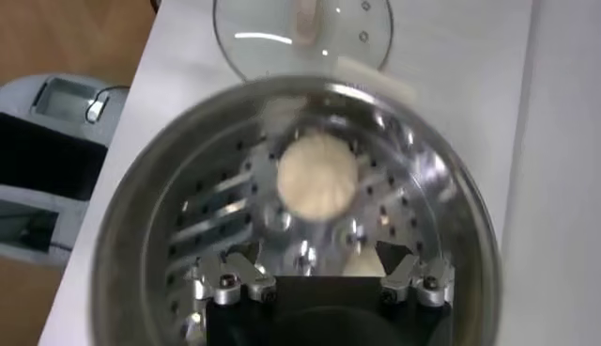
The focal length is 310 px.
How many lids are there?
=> There is one lid.
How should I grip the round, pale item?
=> Gently, without squashing it.
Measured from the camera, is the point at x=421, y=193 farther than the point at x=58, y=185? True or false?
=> false
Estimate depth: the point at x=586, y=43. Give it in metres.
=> 0.535
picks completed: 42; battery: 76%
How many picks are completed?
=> 42 picks are completed.
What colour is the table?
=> White.
